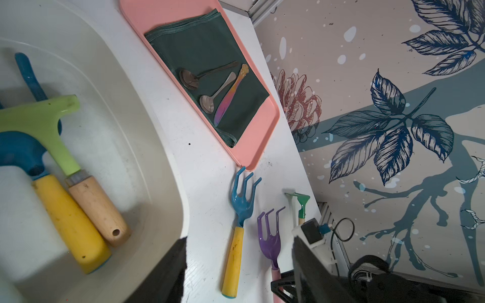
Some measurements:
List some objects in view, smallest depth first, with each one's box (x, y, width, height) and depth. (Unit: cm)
- blue trowel yellow handle: [32, 175, 79, 99]; 16.9 cm
- green tool wooden handle: [69, 176, 62, 71]; 17.6 cm
- white plastic basin: [0, 0, 188, 302]; 22.5 cm
- blue fork yellow handle: [222, 226, 22, 72]; 28.3 cm
- pink tray: [120, 0, 159, 171]; 29.2 cm
- metal spoon: [179, 61, 60, 29]; 31.9 cm
- metal spoon: [199, 72, 37, 42]; 33.9 cm
- dark green cloth napkin: [145, 9, 124, 138]; 36.4 cm
- colorful butter knife: [214, 64, 35, 63]; 37.6 cm

